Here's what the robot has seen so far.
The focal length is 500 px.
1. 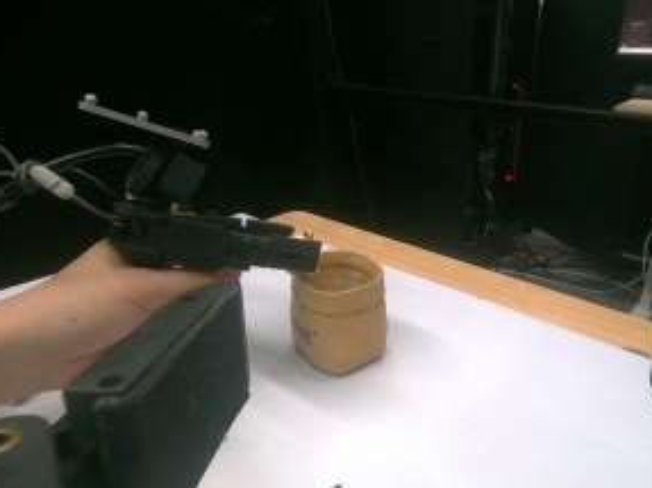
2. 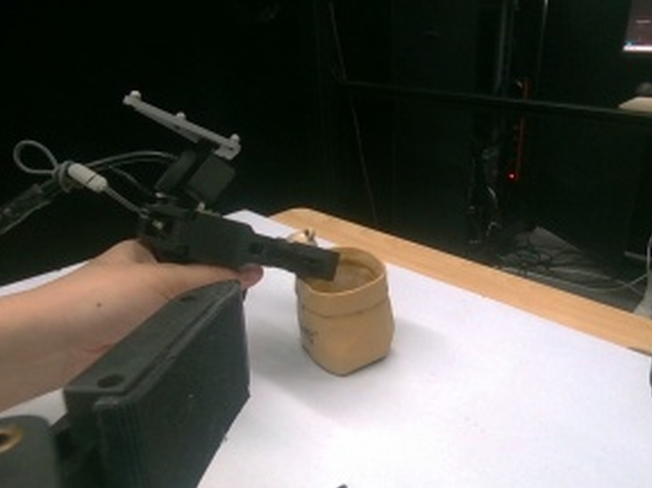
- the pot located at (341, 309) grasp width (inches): 2.8
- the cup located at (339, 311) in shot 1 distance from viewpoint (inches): 14.4
